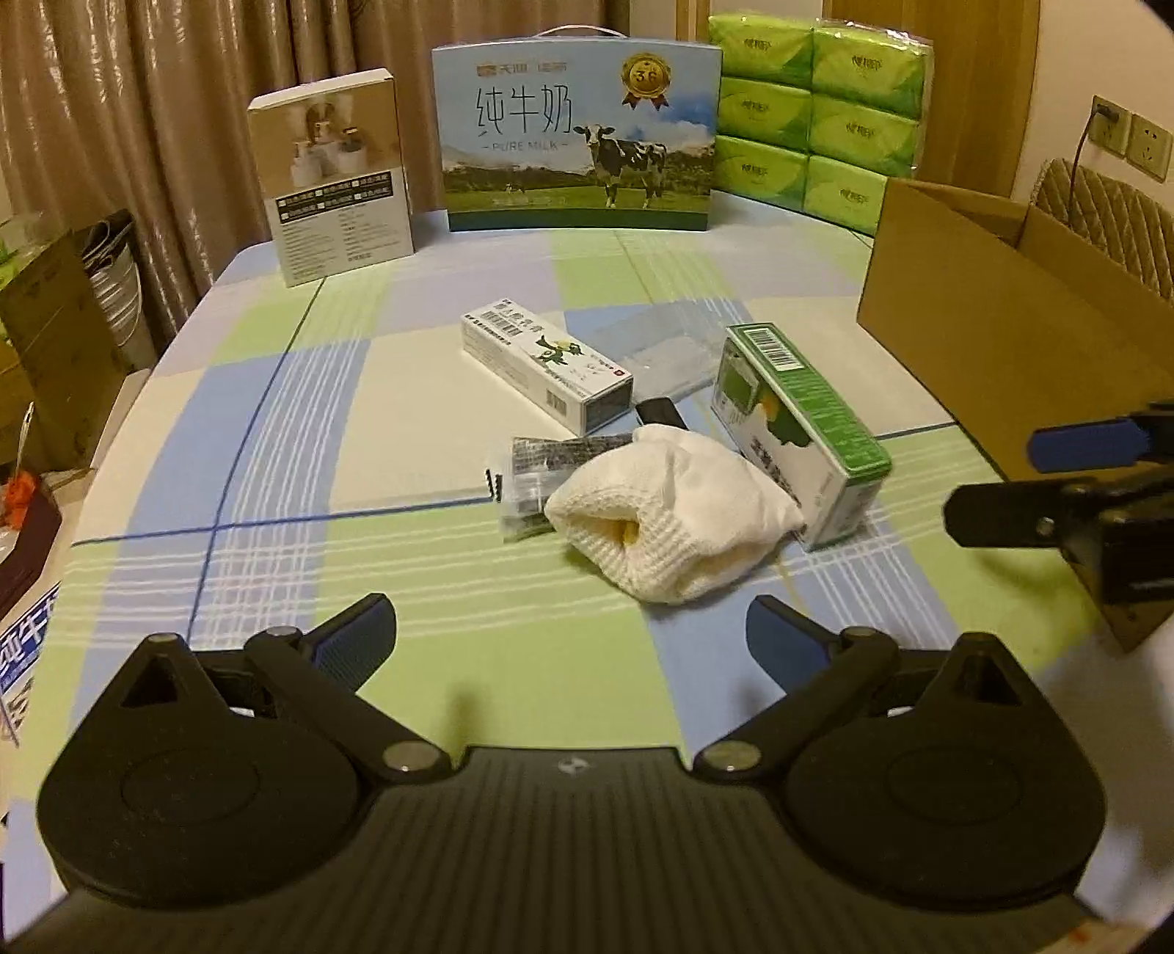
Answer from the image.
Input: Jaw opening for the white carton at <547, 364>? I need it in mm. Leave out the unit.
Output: 46
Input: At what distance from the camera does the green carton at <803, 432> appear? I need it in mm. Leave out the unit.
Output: 232
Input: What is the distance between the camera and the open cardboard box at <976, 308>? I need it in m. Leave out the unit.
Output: 0.267
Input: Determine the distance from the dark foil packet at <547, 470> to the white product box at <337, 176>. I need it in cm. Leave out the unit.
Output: 35.8
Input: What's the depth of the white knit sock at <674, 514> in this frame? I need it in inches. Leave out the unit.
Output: 8.1
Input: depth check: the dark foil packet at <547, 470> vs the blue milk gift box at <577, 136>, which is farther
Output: blue milk gift box
